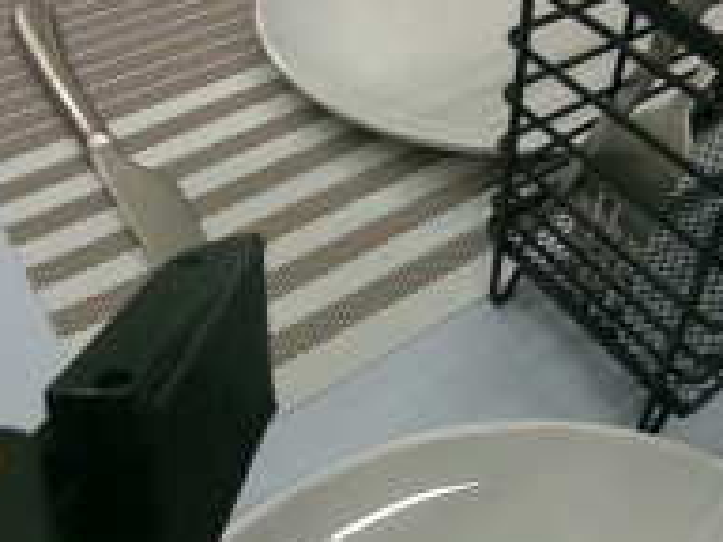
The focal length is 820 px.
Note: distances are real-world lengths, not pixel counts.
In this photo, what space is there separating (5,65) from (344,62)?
0.460 ft

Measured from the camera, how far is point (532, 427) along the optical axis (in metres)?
0.20

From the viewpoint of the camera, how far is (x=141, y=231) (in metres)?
0.28

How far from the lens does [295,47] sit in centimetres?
33.2

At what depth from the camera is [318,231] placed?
281 millimetres

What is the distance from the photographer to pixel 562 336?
0.811 feet

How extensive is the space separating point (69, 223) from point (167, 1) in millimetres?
140

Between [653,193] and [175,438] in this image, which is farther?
[653,193]

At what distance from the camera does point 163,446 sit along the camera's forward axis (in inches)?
2.84

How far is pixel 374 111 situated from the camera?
294mm

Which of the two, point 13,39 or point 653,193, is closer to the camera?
point 653,193

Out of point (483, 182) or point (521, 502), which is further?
point (483, 182)

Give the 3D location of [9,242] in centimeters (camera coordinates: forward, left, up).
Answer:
(28.5, 11.5, 1.0)

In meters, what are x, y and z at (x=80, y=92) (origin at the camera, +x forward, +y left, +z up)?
(0.330, 0.108, 0.070)

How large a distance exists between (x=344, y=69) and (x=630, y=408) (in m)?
0.18

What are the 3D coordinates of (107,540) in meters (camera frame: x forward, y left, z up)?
(0.074, 0.022, -0.023)

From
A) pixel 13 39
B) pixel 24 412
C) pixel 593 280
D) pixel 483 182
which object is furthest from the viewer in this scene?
pixel 13 39

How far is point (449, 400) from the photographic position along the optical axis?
23.6 centimetres

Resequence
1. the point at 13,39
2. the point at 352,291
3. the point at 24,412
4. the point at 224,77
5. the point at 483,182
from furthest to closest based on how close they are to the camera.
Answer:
the point at 13,39 > the point at 224,77 > the point at 483,182 > the point at 352,291 > the point at 24,412

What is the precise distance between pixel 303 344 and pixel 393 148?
9.2 centimetres

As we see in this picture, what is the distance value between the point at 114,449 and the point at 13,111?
0.29m

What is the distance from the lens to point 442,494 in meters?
0.20

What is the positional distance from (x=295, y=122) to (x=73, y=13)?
5.17 inches
